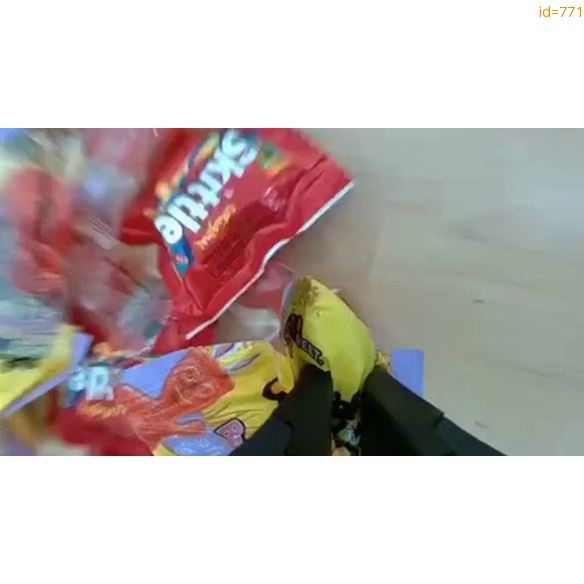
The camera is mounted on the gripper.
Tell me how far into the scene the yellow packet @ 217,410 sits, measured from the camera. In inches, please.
5.7 inches

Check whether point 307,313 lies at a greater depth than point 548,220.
no

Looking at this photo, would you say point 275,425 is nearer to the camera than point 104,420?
yes

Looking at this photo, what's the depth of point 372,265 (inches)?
6.4 inches

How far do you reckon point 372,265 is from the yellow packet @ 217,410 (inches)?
3.2 inches

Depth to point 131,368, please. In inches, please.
6.1 inches

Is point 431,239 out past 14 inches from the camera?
no

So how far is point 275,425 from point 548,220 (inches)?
5.6 inches

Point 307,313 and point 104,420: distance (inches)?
4.2 inches

